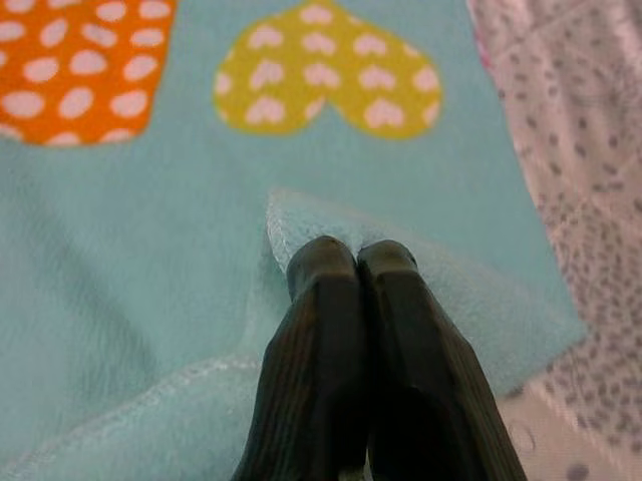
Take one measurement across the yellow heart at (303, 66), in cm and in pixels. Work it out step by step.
Physical size ~ 12.2 cm
Edge pixels: (222, 63), (435, 72)
Apparent size = sqrt((435 - 222)**2 + (72 - 63)**2) = 213 px
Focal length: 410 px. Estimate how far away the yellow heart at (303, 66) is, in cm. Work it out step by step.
Distance = focal length * physical size / apparent size = 410 * 12.2 / 213 = 23.5 cm
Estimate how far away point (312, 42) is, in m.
0.244
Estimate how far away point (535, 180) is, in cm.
21.0
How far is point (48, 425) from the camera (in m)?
0.134
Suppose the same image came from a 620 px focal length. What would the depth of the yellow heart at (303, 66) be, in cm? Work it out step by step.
Distance = focal length * physical size / apparent size = 620 * 12.2 / 213 = 35.5 cm
